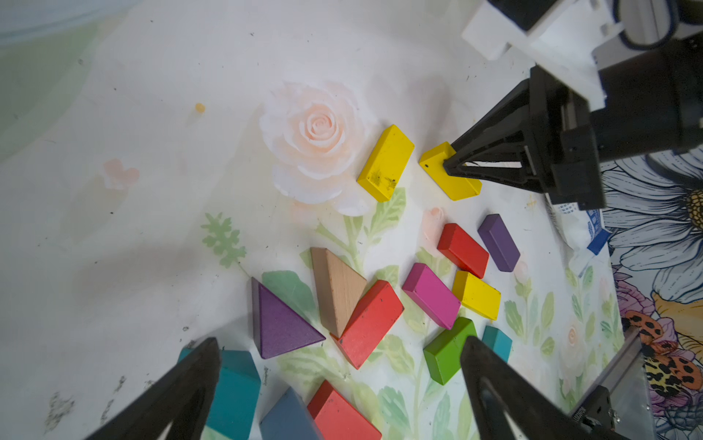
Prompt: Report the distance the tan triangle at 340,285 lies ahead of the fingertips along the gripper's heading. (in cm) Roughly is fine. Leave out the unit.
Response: 7

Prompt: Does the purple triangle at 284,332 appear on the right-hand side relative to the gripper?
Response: no

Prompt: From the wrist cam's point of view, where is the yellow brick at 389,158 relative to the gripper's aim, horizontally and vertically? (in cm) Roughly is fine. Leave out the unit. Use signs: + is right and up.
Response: [+4, +3]

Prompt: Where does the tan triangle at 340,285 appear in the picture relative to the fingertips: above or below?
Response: above

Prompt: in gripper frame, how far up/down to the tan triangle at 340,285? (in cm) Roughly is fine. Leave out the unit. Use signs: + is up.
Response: -3

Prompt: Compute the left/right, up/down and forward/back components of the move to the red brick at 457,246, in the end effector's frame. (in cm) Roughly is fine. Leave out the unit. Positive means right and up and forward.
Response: [+12, -5, +15]

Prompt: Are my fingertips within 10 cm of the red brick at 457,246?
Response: no

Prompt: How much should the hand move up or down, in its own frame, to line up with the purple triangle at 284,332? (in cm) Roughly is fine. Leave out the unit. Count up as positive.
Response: -4

